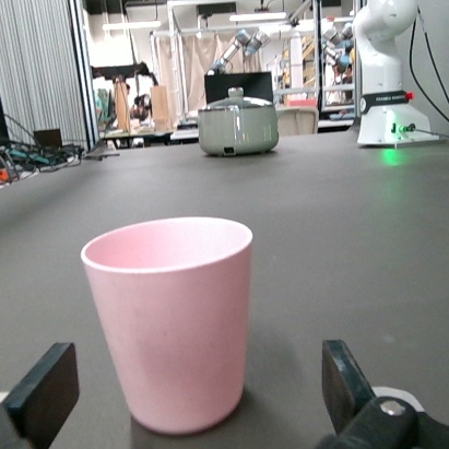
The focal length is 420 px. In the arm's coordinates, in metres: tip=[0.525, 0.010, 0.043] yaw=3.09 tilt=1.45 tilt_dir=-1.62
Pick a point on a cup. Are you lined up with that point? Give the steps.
Cup: pixel (169, 320)
Spot straight below the gripper: (203, 370)
Offset right in the picture ≈ -0.011 m
Offset up in the picture ≈ 0.004 m
Picture right, in the arm's axes = (cos(yaw), sin(yaw)) = (cos(3.09), sin(3.09)) = (-0.999, 0.052)
Picture up, in the arm's axes = (-sin(yaw), cos(yaw)) = (-0.052, -0.999)
Move = offset right * picture right + offset up * picture up = -0.011 * (-0.999, 0.052) + 0.004 * (-0.052, -0.999) = (0.011, -0.005) m
New position = tip + move = (0.525, 0.010) + (0.011, -0.005) = (0.536, 0.005) m
Distance to move = sqrt(0.011^2 + (-0.005)^2) = 0.012 m
Lined up (within 0.02 m)? 0.012 < 0.02, so yes
